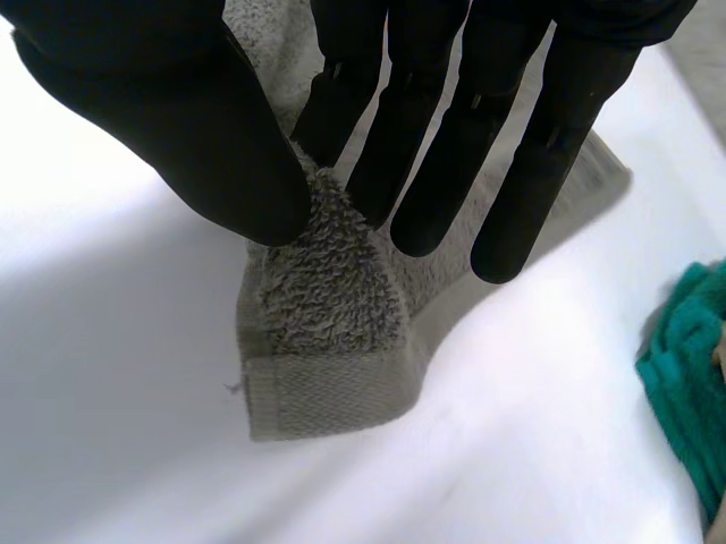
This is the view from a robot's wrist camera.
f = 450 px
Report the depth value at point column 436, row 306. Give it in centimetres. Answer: Approximately 22.7 cm.
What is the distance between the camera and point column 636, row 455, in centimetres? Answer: 26.9 cm, roughly.
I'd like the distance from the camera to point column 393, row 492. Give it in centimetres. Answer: Point column 393, row 492 sits about 18.6 cm away.
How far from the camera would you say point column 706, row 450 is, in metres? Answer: Depth: 0.272 m.
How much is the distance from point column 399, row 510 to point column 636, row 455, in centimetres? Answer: Approximately 17.4 cm.
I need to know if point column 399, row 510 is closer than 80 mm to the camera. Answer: nope
